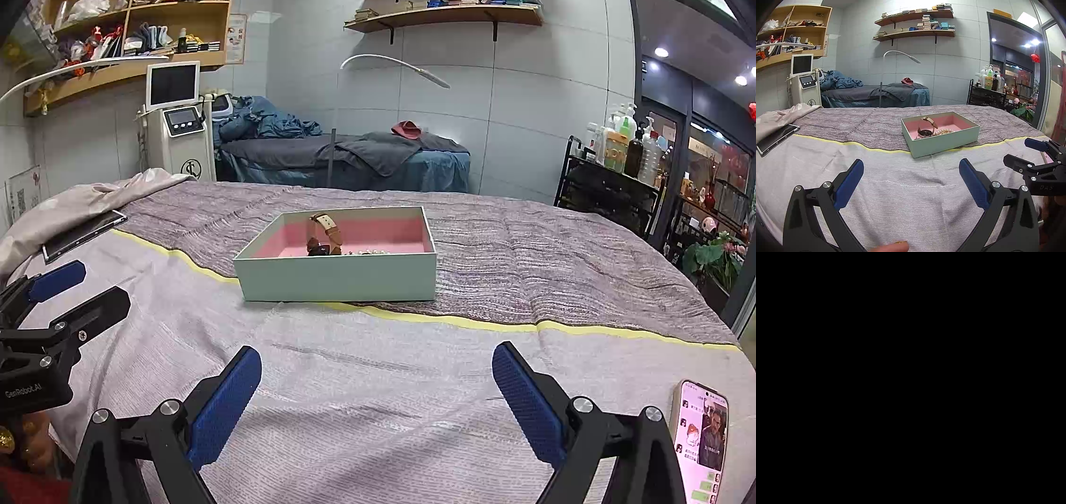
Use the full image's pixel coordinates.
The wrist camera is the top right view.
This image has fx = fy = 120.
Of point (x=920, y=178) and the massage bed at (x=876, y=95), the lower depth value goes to point (x=920, y=178).
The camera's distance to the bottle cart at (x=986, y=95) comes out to 87.7 cm.
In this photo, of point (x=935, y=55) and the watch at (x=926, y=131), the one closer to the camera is the watch at (x=926, y=131).
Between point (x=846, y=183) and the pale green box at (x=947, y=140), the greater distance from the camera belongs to the pale green box at (x=947, y=140).
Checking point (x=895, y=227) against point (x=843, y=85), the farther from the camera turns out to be point (x=843, y=85).
